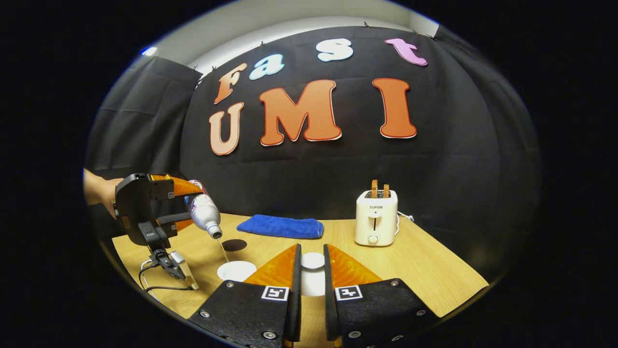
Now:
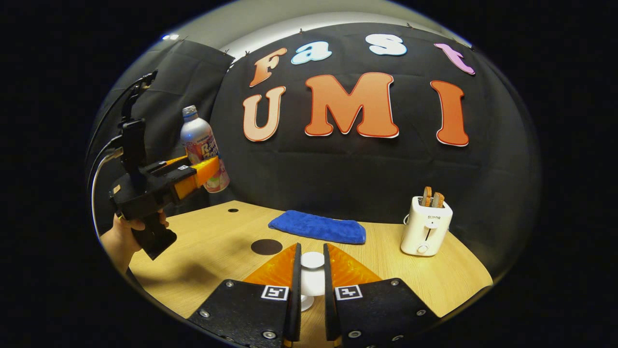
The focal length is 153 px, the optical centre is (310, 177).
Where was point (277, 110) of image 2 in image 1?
[237, 125]
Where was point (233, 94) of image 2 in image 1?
[200, 110]
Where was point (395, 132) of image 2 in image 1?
[338, 133]
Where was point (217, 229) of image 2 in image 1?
[194, 235]
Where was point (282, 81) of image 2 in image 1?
[242, 96]
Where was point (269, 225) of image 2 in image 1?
[237, 228]
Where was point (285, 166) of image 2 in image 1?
[248, 175]
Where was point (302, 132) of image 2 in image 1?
[259, 143]
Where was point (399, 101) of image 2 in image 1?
[341, 104]
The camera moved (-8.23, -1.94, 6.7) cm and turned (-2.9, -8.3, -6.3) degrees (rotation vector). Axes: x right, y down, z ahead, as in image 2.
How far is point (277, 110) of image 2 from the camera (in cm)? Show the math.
Same point in image 1: (237, 125)
Lens distortion: too large to triangulate
Depth ≈ 64.4 cm
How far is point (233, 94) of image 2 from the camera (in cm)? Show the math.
Same point in image 1: (200, 110)
Lens distortion: too large to triangulate
Depth ≈ 79.4 cm
